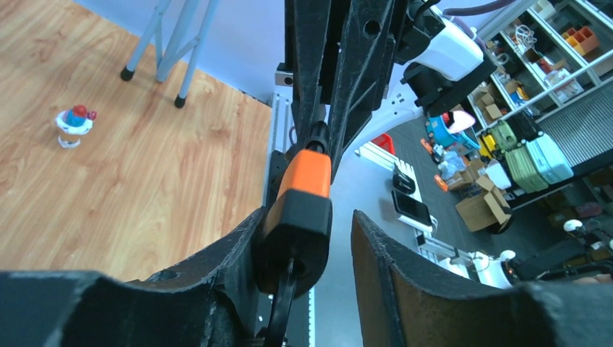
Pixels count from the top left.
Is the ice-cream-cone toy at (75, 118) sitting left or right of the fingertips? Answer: Left.
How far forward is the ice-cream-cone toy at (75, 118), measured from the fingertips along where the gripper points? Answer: 245 millimetres.
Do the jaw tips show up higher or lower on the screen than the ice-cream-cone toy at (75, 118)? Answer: Lower.
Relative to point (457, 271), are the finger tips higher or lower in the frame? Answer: Higher.
